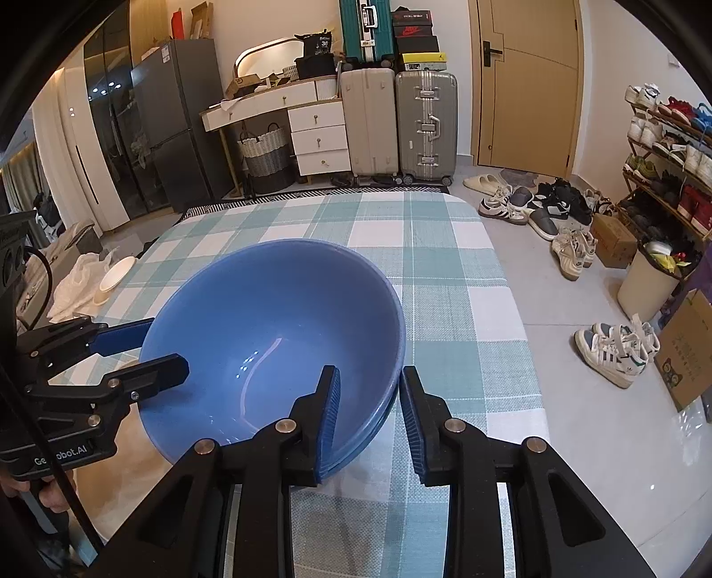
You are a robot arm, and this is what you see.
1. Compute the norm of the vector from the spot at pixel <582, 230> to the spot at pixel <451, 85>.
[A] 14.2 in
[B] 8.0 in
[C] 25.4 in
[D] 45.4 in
D
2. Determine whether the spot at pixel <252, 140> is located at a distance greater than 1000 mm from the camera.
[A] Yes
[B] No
A
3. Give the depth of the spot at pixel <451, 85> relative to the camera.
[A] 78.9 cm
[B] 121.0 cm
B
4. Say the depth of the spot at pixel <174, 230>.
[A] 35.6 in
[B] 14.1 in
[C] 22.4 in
C
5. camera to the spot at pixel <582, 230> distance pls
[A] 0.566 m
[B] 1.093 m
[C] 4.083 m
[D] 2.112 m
B
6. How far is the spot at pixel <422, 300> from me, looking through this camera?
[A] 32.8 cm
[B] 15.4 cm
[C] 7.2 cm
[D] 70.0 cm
A
